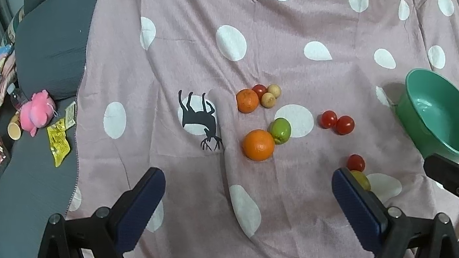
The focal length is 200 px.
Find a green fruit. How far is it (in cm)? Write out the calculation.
Location: (280, 129)
Edges: (275, 120), (286, 141)
Apparent span = sqrt((286 - 275)**2 + (141 - 120)**2) = 24 px
True span ~ 3.6 cm
Distance from the camera = focal length * true span / apparent span = 200 * 3.6 / 24 = 30.0 cm
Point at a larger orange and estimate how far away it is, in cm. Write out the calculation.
Location: (258, 143)
Edges: (254, 130), (262, 160)
Apparent span = sqrt((262 - 254)**2 + (160 - 130)**2) = 31 px
True span ~ 4.5 cm
Distance from the camera = focal length * true span / apparent span = 200 * 4.5 / 31 = 29.0 cm
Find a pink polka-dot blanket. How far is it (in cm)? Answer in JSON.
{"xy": [309, 2], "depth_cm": 36.7}
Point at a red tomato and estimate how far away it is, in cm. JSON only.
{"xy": [355, 163], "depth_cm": 25.4}
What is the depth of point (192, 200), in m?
0.25
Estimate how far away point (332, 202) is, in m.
0.23
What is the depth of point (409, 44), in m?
0.42
